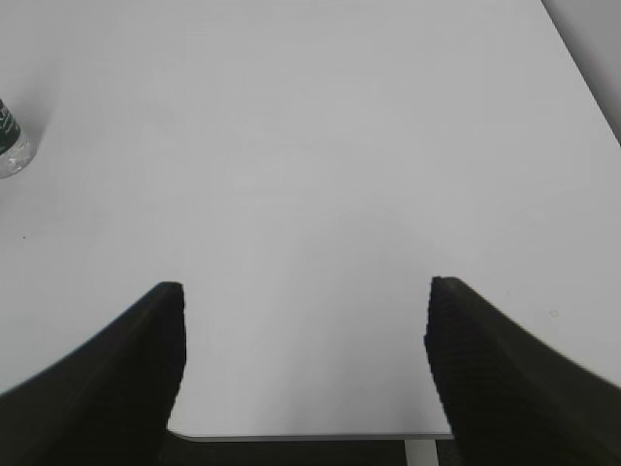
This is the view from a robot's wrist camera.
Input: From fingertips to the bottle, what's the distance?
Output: 0.416 m
